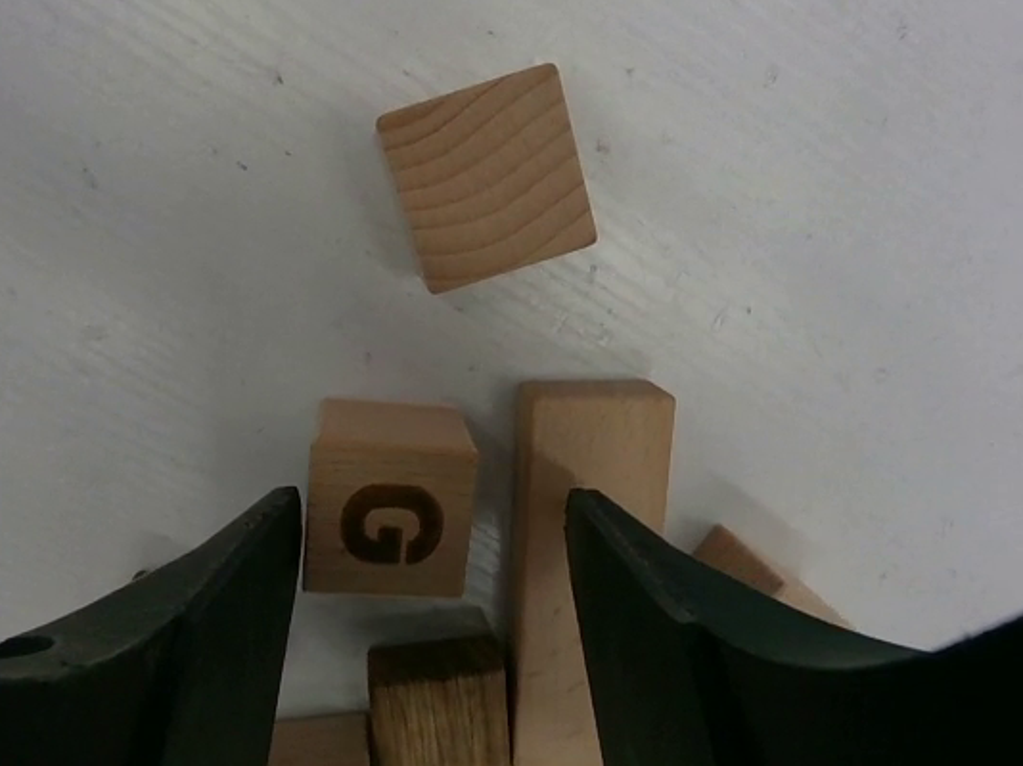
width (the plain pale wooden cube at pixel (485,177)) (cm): 3.2
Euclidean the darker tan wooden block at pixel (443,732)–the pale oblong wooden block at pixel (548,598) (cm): 3.6
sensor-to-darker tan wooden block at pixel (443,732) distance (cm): 15.7
